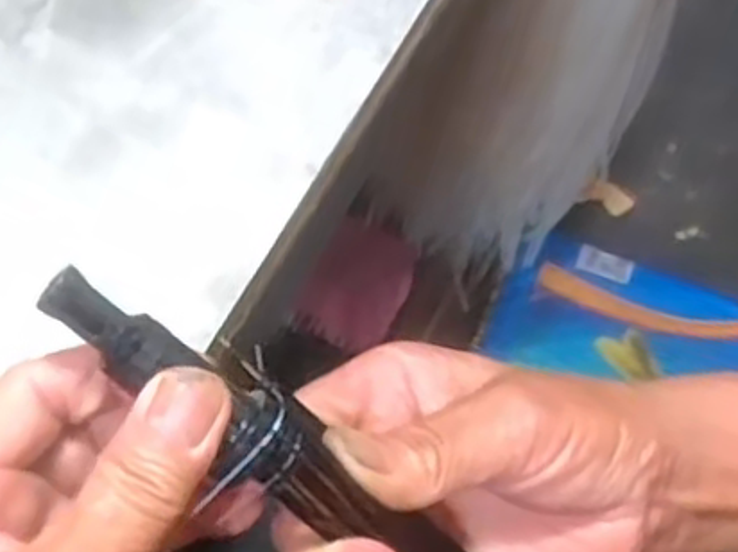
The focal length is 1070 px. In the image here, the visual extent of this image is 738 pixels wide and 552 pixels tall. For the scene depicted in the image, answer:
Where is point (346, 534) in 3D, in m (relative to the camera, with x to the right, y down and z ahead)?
(-0.006, 0.065, 0.270)

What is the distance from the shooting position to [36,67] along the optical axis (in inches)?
15.45

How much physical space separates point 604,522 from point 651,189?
43.66 inches

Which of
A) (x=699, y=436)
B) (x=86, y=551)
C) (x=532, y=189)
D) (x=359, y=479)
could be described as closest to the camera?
(x=86, y=551)

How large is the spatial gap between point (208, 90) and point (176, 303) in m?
0.095

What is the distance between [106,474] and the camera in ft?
0.788

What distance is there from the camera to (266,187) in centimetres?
37.3

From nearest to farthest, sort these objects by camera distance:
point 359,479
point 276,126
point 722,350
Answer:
point 359,479
point 276,126
point 722,350

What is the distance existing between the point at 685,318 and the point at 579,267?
12.7cm

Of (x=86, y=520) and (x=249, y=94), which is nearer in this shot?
(x=86, y=520)

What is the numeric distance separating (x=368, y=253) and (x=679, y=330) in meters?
0.366

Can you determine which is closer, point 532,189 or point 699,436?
point 699,436

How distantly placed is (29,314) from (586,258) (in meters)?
1.031

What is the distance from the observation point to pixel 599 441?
0.314 meters

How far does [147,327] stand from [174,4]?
0.202 m

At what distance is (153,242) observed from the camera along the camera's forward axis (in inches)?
13.94

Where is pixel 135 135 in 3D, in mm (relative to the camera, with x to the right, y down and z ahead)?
(-85, -51, 380)

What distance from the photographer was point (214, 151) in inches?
14.90

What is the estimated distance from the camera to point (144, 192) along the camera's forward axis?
14.40 inches

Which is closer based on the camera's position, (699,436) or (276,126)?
(699,436)

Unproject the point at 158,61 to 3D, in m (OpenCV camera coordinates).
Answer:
(-0.081, -0.082, 0.400)

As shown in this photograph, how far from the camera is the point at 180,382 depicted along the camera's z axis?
0.790 feet

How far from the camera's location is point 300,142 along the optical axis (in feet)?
1.259
